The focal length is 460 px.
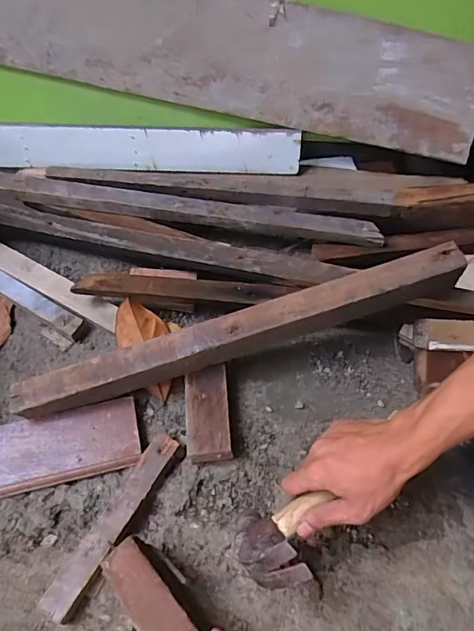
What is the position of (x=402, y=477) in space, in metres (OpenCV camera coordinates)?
(0.145, 0.142, 0.398)

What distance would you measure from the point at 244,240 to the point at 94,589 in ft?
1.670

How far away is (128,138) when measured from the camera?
2.399 feet

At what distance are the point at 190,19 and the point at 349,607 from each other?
792 millimetres

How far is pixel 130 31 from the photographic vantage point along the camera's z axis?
0.691 m

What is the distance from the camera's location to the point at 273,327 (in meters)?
0.537

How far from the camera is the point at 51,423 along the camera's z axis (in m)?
0.572

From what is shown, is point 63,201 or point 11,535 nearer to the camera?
point 11,535

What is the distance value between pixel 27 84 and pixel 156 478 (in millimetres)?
616

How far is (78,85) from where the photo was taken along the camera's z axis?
0.721 metres

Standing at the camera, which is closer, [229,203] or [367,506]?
[367,506]

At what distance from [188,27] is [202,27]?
0.068 ft

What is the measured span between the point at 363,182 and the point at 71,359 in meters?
0.520

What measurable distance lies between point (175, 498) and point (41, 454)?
168mm

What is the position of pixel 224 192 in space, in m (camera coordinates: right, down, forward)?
(-0.018, -0.184, 0.696)

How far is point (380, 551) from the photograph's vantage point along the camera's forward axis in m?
0.504

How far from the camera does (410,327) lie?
0.638 metres

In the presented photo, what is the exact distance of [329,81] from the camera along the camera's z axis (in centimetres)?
71.6

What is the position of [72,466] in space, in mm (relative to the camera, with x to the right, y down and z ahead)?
(-192, 177, 547)

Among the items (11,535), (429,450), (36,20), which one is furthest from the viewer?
(36,20)

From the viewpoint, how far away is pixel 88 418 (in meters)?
0.575

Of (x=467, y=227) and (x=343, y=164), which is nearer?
(x=467, y=227)

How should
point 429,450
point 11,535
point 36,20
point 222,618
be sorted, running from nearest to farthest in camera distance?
point 429,450
point 222,618
point 11,535
point 36,20
